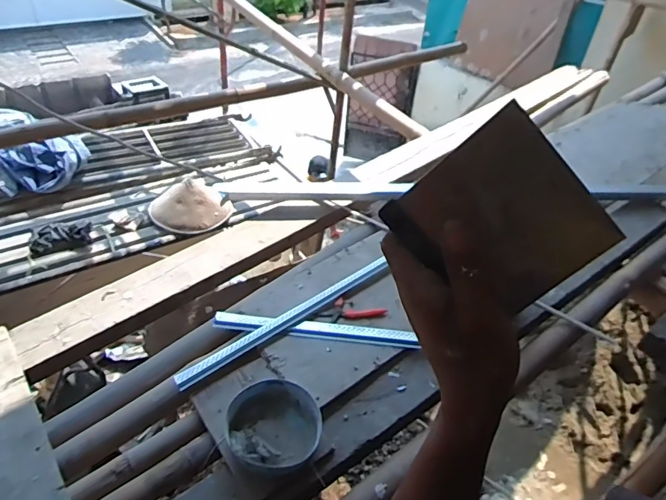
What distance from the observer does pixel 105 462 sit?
887mm

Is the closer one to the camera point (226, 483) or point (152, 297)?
point (226, 483)

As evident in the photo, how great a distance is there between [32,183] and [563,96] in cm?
251.9

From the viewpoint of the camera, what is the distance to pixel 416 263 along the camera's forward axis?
1.020ft

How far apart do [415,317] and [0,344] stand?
1.092m

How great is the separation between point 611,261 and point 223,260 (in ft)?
3.395

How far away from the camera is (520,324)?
116.6cm

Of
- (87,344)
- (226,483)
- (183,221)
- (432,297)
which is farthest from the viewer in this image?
(183,221)

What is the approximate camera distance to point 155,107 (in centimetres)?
191.0

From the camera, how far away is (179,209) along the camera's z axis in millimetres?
2342

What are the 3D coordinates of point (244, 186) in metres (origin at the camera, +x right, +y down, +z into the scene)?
(-0.529, -0.380, 2.868)

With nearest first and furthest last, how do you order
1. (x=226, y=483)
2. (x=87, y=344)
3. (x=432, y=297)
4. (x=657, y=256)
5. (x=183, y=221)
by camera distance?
(x=432, y=297)
(x=226, y=483)
(x=87, y=344)
(x=657, y=256)
(x=183, y=221)

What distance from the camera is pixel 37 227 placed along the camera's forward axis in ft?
7.258

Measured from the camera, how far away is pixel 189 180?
233.6cm

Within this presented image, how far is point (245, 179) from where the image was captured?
289.6 cm

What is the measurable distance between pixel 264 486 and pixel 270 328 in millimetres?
340

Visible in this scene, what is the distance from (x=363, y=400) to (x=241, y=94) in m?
1.584

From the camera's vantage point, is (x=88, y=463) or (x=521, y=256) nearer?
(x=521, y=256)

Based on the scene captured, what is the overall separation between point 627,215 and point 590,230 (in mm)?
1404

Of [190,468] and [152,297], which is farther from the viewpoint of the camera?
[152,297]

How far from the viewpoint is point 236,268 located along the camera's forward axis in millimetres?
1293

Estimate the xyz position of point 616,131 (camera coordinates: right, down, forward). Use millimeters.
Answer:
(1099, -460, 1887)

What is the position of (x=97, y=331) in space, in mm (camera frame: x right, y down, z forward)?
(-528, 183, 1079)
